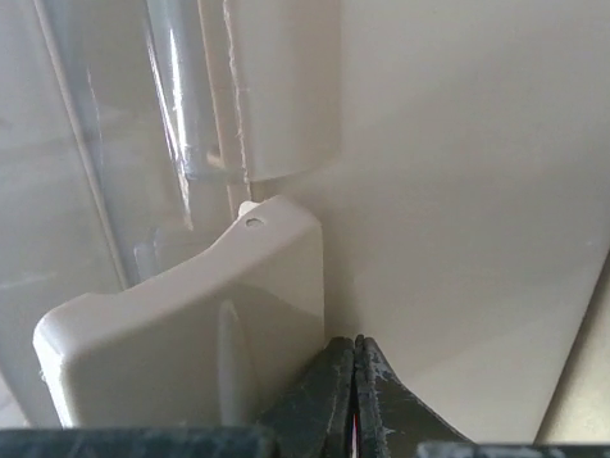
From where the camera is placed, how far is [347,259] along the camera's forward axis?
0.132 meters

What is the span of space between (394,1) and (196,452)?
0.300 ft

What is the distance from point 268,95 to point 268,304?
4.0 cm

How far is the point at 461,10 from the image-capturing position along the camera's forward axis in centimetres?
10.6

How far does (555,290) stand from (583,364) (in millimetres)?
42

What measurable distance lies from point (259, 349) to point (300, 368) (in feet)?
0.054

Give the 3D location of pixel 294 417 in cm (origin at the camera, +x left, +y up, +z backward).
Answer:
(0.2, -3.0, -8.7)

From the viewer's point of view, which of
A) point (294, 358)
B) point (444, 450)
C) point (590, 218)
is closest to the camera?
point (444, 450)

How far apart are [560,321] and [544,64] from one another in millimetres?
94

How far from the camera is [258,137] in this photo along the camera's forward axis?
0.368 ft

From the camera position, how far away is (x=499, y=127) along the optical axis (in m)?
0.122

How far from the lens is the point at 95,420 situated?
0.298 ft

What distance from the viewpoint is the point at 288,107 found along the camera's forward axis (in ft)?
0.358

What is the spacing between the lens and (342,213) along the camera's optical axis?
125mm

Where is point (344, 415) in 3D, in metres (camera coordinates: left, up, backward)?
(-0.006, -0.030, -0.087)

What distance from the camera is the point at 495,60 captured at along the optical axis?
113mm

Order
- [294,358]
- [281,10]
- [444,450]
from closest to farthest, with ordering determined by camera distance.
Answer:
[444,450] → [281,10] → [294,358]

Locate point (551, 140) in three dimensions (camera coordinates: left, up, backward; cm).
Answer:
(-5.8, 2.1, -12.8)

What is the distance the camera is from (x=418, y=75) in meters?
0.111

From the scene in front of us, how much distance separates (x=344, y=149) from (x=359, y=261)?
1.16 inches

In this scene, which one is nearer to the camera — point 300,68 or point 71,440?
point 71,440

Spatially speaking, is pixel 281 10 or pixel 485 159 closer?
pixel 281 10

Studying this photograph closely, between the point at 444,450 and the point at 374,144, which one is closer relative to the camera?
the point at 444,450
